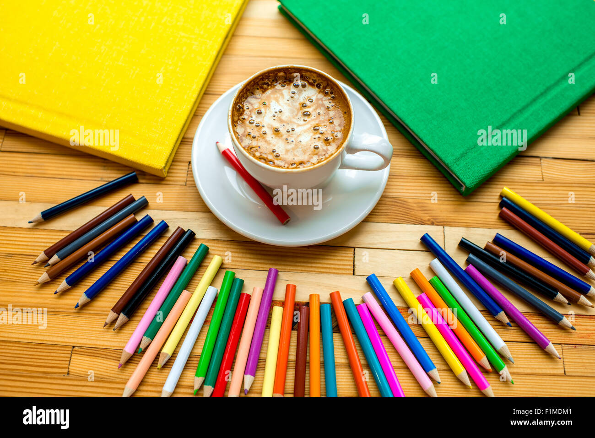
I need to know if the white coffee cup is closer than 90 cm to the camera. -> yep
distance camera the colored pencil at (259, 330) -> 38.5 cm
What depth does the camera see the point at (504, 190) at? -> 43.1 cm
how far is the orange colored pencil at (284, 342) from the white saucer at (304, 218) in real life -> 8.6 cm
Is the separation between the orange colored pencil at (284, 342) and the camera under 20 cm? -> nope
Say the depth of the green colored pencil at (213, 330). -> 38.4 cm
